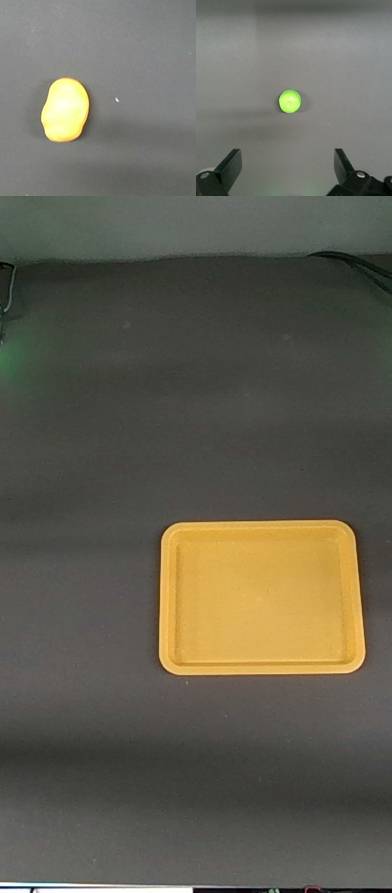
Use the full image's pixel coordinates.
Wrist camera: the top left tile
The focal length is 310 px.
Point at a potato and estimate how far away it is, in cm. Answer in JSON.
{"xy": [64, 109], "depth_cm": 42.9}
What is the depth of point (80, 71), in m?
0.469
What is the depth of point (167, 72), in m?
0.465
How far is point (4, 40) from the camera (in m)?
0.464
